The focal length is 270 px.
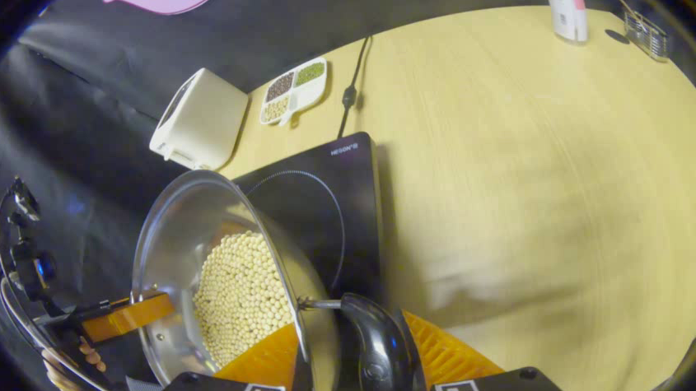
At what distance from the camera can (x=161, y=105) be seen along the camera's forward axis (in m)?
0.498

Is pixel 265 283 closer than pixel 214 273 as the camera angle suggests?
Yes

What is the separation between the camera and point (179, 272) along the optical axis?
26.2 centimetres

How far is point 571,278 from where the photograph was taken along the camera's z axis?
6.71 inches

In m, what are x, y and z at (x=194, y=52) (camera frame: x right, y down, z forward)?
(-0.315, -0.340, 0.401)

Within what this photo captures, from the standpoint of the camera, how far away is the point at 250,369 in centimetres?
7.9

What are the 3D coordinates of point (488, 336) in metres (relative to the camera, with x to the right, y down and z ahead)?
(0.135, 0.152, 0.194)

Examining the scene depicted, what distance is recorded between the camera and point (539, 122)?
0.242m

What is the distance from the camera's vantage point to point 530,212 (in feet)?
0.719

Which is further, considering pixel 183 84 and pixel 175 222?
pixel 183 84

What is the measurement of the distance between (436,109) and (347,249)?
236 millimetres

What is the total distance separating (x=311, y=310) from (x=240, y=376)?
0.175 feet

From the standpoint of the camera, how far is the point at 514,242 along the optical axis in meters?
0.218

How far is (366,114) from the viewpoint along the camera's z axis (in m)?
0.382

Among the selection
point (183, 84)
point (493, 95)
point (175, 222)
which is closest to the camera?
point (175, 222)

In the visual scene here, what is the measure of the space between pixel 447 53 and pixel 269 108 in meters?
0.356

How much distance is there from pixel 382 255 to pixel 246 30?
506 millimetres

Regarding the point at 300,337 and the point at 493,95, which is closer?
the point at 300,337

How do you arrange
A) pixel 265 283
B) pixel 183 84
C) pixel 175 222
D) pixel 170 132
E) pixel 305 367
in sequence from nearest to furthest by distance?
pixel 305 367, pixel 265 283, pixel 175 222, pixel 170 132, pixel 183 84

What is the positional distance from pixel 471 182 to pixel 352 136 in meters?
0.147

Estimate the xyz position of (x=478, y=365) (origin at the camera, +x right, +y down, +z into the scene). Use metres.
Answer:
(0.052, 0.075, 0.074)

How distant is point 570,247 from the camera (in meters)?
0.182

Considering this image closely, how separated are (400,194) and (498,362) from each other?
23.9cm
